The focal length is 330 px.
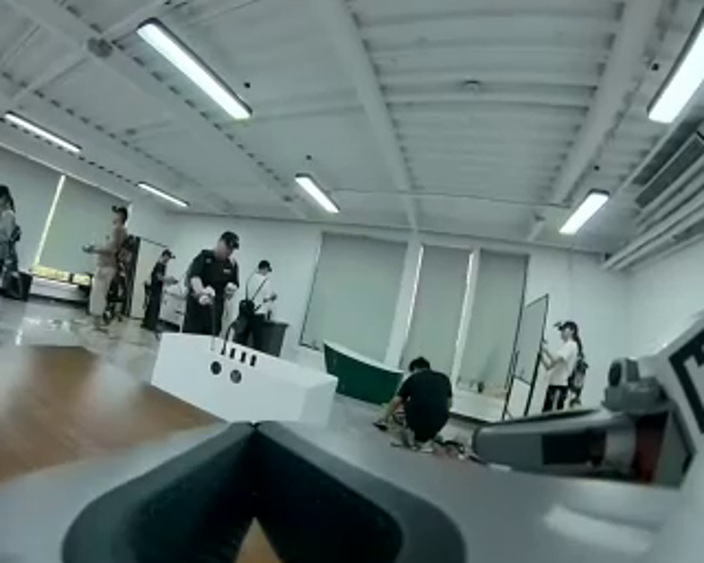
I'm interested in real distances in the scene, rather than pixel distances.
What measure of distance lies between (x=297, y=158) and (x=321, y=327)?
242.2 centimetres

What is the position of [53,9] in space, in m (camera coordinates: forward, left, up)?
(1.282, 1.998, 2.023)

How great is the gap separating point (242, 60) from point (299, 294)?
10.835ft

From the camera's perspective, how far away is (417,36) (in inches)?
75.81

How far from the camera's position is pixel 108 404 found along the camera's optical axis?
0.614 metres

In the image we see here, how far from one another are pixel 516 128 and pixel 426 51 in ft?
3.833

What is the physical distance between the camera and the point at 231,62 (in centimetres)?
221.9

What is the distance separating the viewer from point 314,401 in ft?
8.038

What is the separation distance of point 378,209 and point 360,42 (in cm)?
289.3

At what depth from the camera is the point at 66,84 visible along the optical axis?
2.299m

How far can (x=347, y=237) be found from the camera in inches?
196.54

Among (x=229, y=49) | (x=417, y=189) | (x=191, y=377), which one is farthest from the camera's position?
(x=417, y=189)

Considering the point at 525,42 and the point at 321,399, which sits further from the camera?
the point at 321,399

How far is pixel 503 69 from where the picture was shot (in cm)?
211.7

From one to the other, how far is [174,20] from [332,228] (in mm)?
3584

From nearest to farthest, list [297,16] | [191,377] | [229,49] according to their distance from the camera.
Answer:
1. [297,16]
2. [229,49]
3. [191,377]

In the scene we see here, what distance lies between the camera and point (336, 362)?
15.688 feet

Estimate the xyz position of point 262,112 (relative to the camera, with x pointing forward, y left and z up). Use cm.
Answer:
(295.0, 81.2, 167.9)

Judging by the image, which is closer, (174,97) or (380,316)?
(174,97)

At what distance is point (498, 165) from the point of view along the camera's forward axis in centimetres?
340.8

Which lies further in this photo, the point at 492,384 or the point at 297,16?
the point at 492,384

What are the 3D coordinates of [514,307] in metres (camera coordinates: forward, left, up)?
(4.656, -2.229, -0.370)

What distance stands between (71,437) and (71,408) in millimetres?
126
